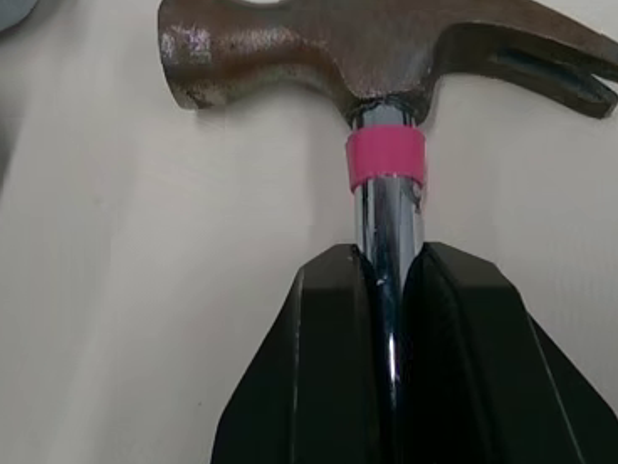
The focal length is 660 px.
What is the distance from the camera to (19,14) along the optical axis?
120mm

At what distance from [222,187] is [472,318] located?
0.175 ft

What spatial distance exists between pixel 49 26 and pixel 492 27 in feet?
0.269

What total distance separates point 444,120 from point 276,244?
0.035 metres

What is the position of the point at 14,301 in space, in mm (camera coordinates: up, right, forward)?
(-11, -48, 110)

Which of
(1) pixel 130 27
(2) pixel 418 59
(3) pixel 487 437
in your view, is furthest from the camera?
(1) pixel 130 27

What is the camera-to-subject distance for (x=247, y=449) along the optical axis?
6.5cm

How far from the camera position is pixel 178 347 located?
0.104 metres

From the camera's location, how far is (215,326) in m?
0.104

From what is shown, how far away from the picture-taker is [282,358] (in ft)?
0.239

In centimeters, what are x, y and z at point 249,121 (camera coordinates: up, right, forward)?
(1.9, -1.0, 11.5)

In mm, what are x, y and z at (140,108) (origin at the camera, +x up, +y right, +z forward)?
(22, -30, 118)

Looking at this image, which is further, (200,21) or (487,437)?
(200,21)

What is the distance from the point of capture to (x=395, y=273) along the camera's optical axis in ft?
0.308

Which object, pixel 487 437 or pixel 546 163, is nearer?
pixel 487 437

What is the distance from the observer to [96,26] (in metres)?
0.124

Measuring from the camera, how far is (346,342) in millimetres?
70

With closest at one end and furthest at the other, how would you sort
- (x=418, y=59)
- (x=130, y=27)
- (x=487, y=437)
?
(x=487, y=437)
(x=418, y=59)
(x=130, y=27)

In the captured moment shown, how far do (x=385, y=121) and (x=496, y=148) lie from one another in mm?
21

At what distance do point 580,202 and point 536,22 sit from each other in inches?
1.16

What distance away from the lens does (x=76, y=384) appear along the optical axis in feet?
0.343

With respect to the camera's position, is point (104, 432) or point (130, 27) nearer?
point (104, 432)
